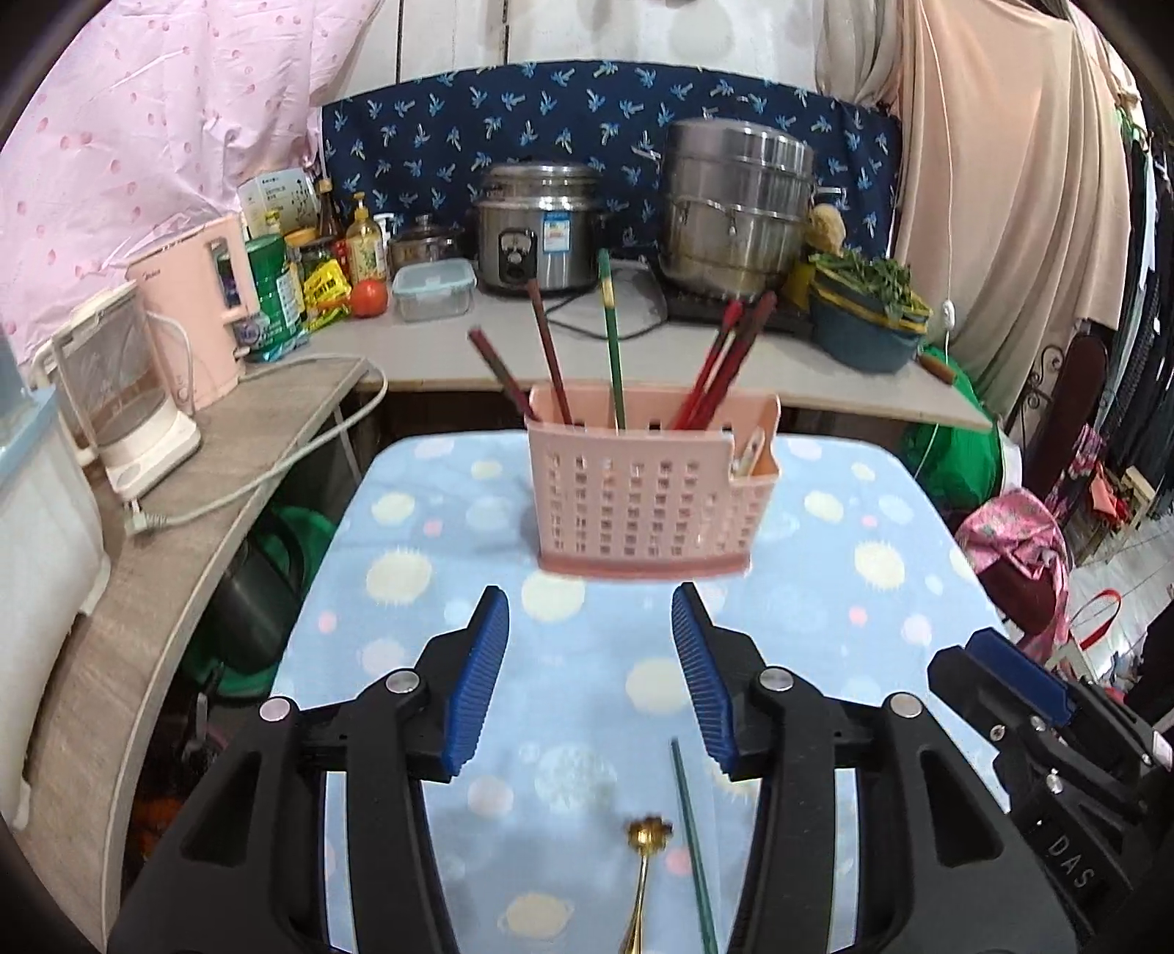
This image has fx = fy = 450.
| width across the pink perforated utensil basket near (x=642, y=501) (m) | 0.175 |
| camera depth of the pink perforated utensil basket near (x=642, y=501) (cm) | 31.7 |
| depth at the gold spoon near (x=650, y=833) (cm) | 20.6 |
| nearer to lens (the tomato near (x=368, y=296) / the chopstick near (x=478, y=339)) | chopstick |
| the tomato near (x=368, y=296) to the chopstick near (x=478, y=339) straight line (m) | 0.635 |
